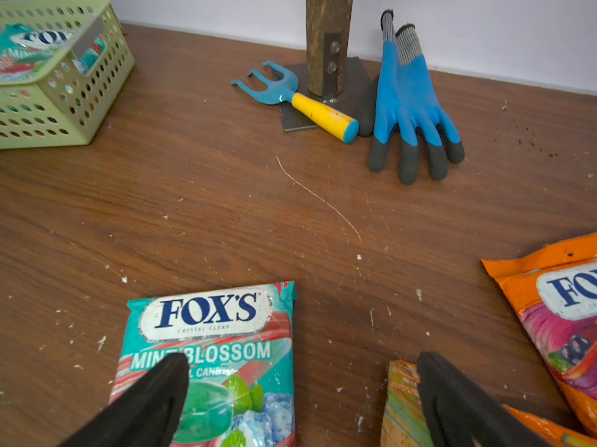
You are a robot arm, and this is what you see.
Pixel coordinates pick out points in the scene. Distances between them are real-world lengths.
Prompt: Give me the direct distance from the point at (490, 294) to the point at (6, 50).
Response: 67.6 cm

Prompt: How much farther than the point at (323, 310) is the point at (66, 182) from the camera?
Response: 8.0 cm

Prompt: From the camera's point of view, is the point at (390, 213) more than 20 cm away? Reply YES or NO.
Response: YES

